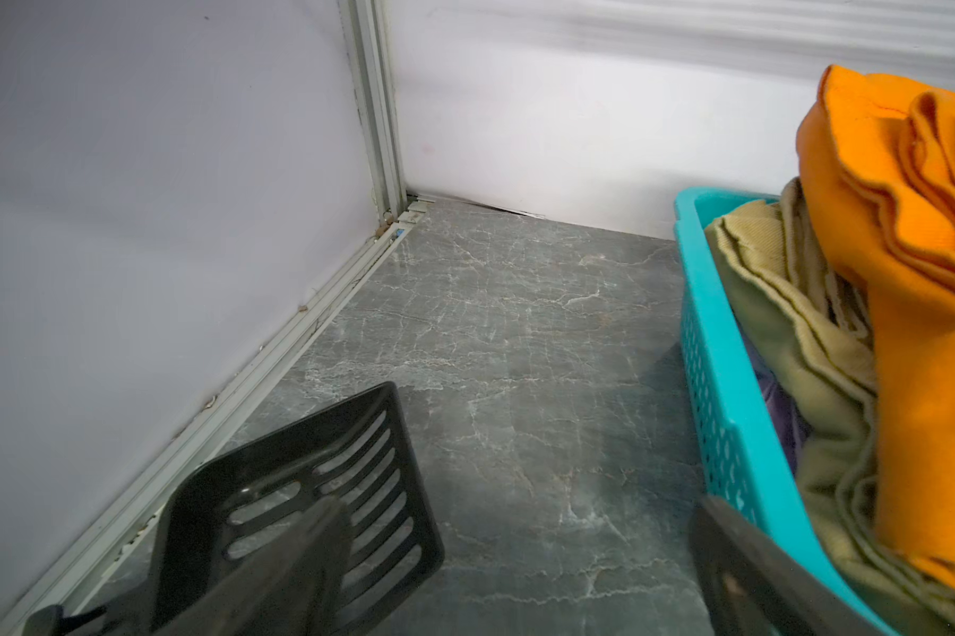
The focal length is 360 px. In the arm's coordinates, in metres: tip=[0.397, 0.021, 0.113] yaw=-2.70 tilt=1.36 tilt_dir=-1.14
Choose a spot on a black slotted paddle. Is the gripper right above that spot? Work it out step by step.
Black slotted paddle: at (308, 479)
Going straight down, the gripper lands at: (496, 624)
Error right in the image ≈ -0.104 m
Error up in the image ≈ 0.056 m
Image right, in the arm's axes = (cos(yaw), sin(yaw)) = (cos(-2.70), sin(-2.70)) = (-0.904, -0.427)
Image up, in the arm's axes = (-sin(yaw), cos(yaw)) = (0.427, -0.904)
Move = error right × image right + error up × image up = -0.104 × (-0.904, -0.427) + 0.056 × (0.427, -0.904) = (0.118, -0.006) m
Target = tip + move = (0.397, 0.021) + (0.118, -0.006) = (0.515, 0.015) m
Length of the move = √(0.118² + (-0.006)²) = 0.118 m
Lined up (within 0.02 m)? 0.118 ≥ 0.02, so no
